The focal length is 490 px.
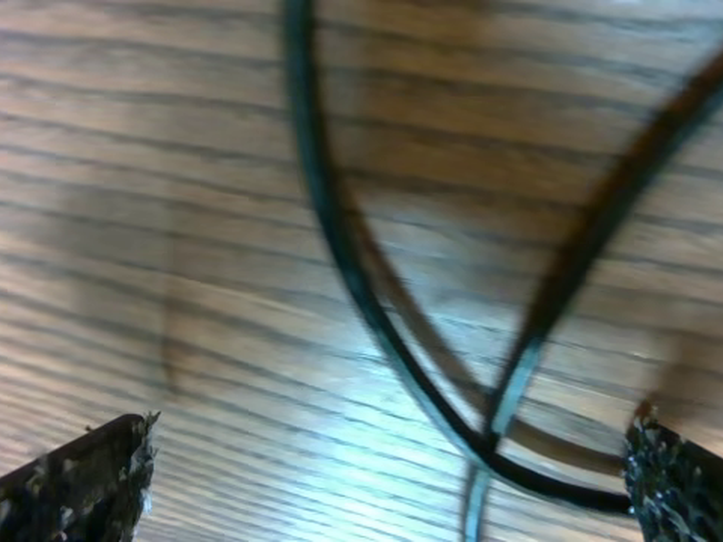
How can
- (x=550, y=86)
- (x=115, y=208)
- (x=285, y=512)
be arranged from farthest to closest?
(x=285, y=512) → (x=115, y=208) → (x=550, y=86)

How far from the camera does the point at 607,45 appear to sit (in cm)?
6.6

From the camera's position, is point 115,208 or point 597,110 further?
point 115,208

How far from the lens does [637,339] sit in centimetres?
8.4

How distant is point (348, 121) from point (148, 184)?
0.038 metres

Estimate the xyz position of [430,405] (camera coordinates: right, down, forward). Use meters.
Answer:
(0.014, 0.027, 0.096)

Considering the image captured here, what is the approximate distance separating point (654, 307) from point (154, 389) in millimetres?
101

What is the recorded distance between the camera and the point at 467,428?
3.86 inches

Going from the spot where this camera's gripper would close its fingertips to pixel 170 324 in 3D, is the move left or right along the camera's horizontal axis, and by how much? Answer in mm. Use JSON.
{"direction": "left", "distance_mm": 43}

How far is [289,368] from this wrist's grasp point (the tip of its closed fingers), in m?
0.025

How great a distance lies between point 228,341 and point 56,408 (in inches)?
1.96

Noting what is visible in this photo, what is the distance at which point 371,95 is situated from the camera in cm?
7.4

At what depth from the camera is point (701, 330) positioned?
0.267 feet

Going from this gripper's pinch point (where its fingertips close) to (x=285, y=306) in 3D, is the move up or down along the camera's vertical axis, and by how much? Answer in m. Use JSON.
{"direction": "up", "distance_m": 0.027}

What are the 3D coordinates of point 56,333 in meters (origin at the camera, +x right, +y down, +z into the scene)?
(-0.063, 0.013, 0.106)

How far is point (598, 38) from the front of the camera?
6.6 cm

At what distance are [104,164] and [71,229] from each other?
1.6cm

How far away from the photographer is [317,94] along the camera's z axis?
76 millimetres

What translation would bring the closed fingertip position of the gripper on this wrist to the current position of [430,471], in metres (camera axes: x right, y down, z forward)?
(0.009, 0.010, 0.010)

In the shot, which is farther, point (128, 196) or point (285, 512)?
point (285, 512)

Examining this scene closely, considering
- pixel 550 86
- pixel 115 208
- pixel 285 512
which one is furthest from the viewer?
pixel 285 512

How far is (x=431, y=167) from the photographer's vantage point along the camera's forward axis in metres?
0.077

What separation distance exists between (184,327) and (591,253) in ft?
0.253

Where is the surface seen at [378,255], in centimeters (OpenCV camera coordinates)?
(0.3, -0.3, 8.6)

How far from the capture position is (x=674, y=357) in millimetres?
84
